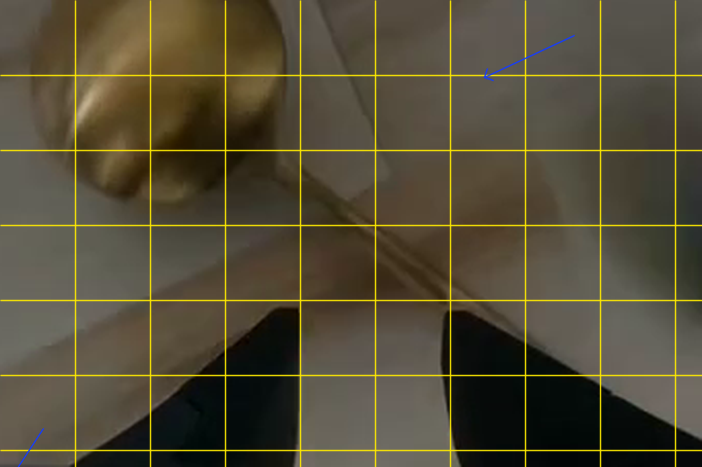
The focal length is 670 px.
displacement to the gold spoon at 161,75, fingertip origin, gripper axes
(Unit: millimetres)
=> 33 millimetres left, 43 millimetres up and 2 millimetres forward from the fingertips.
